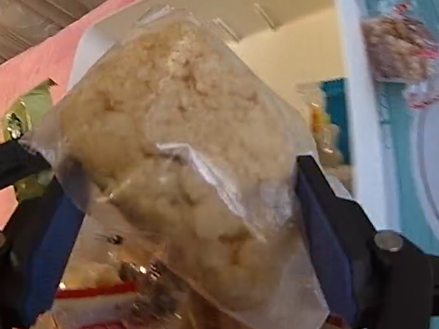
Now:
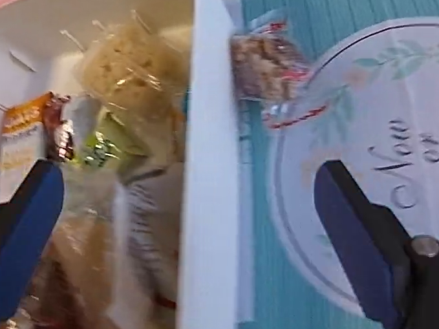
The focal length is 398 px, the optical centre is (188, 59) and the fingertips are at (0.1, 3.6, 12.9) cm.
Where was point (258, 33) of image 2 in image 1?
[389, 15]
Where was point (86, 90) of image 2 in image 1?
[212, 91]
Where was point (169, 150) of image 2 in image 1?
[309, 142]
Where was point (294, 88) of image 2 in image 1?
[429, 66]
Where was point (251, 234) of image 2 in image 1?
[398, 218]
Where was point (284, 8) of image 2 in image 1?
out of view
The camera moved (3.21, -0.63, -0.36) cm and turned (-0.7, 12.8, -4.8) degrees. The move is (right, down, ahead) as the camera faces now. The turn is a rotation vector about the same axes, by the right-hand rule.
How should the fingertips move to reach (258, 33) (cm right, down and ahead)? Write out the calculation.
In image 1: (389, 15)
Lens distortion: too large to triangulate
Estimated depth ≈ 27.5 cm
Right of the camera = (x − centre x) × depth / focal length = (258 − 188) × 27.5 / 398 = 4.8 cm
Down from the camera = (y − centre y) × depth / focal length = (33 − 59) × 27.5 / 398 = -1.8 cm
Offset = (right, down, depth) − fingertips = (4.8, -1.8, 27.5) − (0.1, 3.6, 12.9) = (4.7, -5.4, 14.6) cm
Is that point where the fingertips would close? no
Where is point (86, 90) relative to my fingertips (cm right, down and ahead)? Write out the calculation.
In image 1: (212, 91)
Lens distortion: too large to triangulate
Estimated depth ≈ 34.7 cm
Right of the camera ≈ -9.2 cm
Down from the camera ≈ 2.8 cm
Offset = (right, down, depth) − fingertips = (-9.2, 2.8, 34.7) − (0.1, 3.6, 12.9) = (-9.3, -0.8, 21.8) cm
Is that point where the fingertips would close? no
